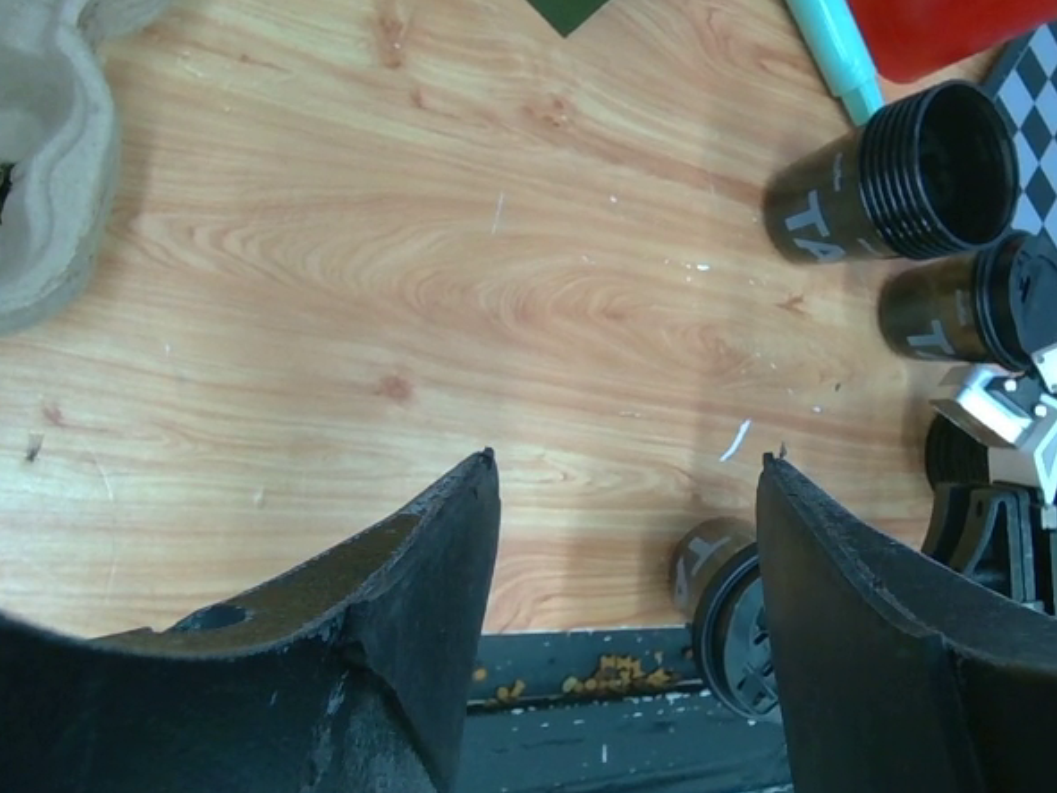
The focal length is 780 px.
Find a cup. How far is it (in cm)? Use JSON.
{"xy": [907, 188], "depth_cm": 38.6}
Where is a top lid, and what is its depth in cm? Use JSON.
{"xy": [1023, 290], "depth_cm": 47.3}
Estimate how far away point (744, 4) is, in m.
0.496
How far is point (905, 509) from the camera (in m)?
0.556
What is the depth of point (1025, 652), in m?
0.062
